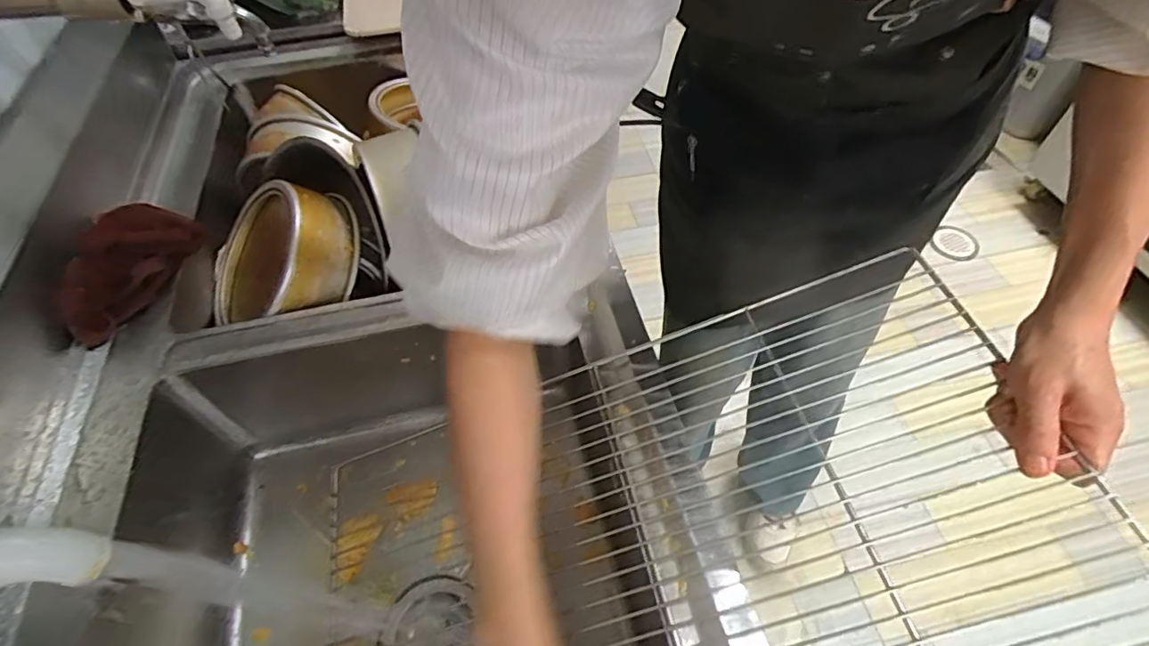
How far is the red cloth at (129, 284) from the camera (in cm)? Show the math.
Opposite edges: (176, 212), (73, 341)
Physical size ~ 17.1 cm
Size in pixels = sqrt((176 - 73)**2 + (341 - 212)**2) = 165 px
Focal length ~ 550 px
Depth = focal length * physical size / size in pixels = 550 * 17.1 / 165 = 57.0 cm
